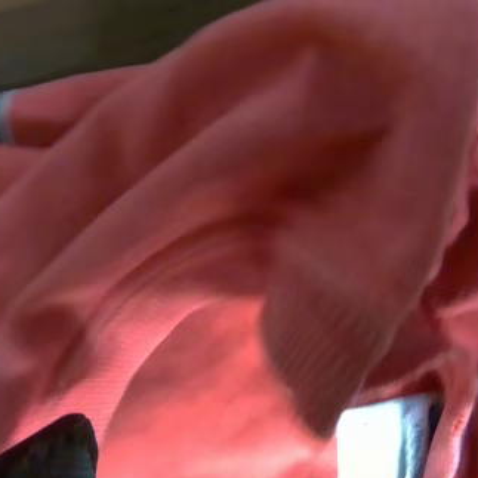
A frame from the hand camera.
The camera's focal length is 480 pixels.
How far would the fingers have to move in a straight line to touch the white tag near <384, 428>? Roughly 5.2cm
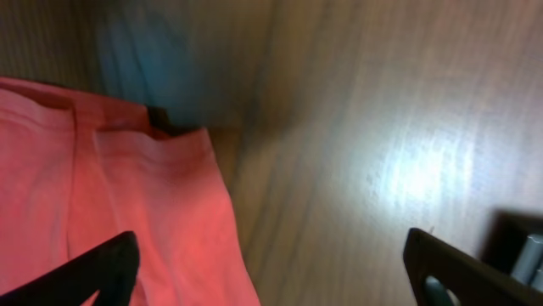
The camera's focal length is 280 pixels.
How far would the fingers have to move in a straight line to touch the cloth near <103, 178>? Roughly 14.2cm
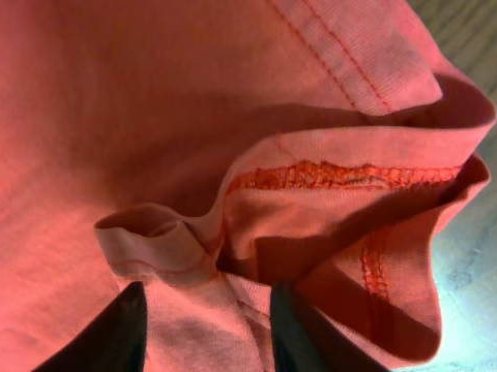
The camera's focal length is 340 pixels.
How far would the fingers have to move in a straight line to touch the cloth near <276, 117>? Roughly 6.0cm
